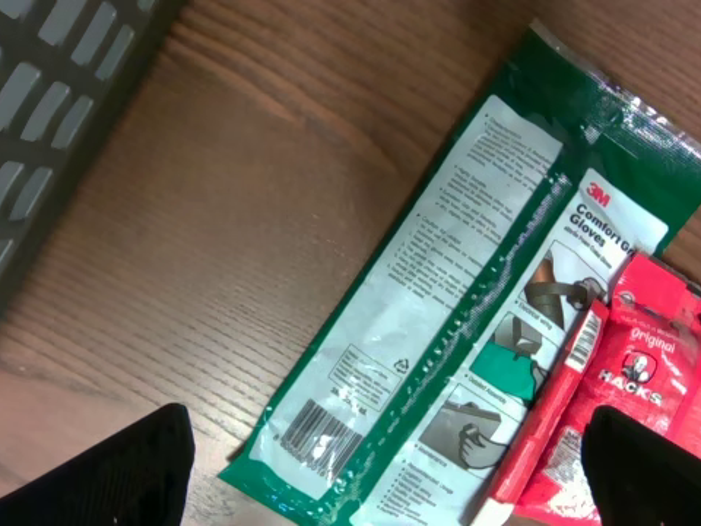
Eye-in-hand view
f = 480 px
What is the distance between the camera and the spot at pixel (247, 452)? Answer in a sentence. Seen from the camera, the spot at pixel (247, 452) lies at a depth of 266 millimetres.
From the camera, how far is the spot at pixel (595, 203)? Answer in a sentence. From the viewpoint of this photo, the spot at pixel (595, 203) is 254 millimetres away.
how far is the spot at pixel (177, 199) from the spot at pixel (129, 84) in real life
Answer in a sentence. The estimated distance from the spot at pixel (177, 199) to the spot at pixel (129, 84) is 63 millimetres.
